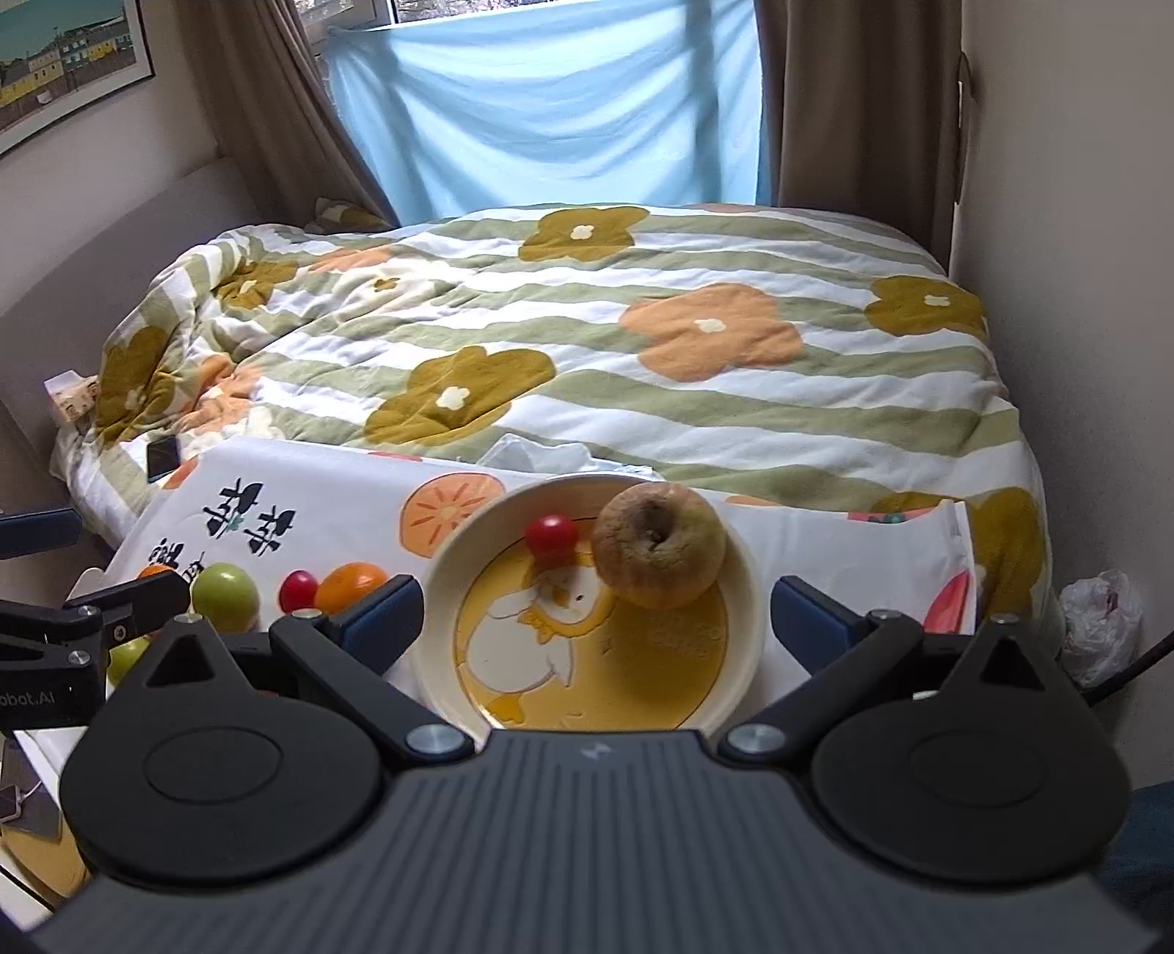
(1) Out of the wrinkled brownish apple and the cherry tomato seen at [552, 538], which is the smaller object in actual size?
Solution: The cherry tomato.
(2) Which way along the image's horizontal axis does the green fruit seen at [226, 597] need to go to meet the bowl seen at [515, 647]? Reply with left or right.
Solution: Right.
(3) Toward the cherry tomato seen at [552, 538]: must the green fruit seen at [226, 597] shift left or right in the frame?
Solution: Right.
(4) The green fruit seen at [226, 597] is fixed in place; which horizontal direction should the wrinkled brownish apple be shifted to reach it?
Solution: Left.
